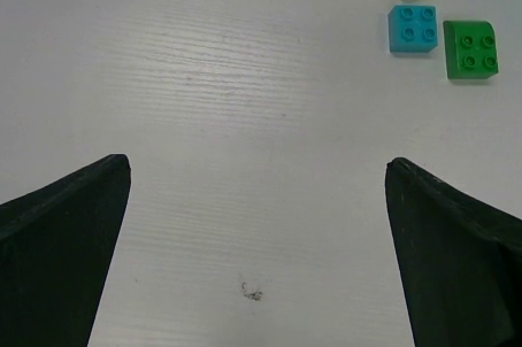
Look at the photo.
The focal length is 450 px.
Input: To set a sponge in the opposite half of the image from the green lego located at (467, 39), should the robot put it in the left or right half?
a) left b) right
Output: a
Input: From the camera's perspective, should a hand pushing the green lego located at (467, 39) sideways toward the gripper start on its left or right side?
a) right b) left
Output: a
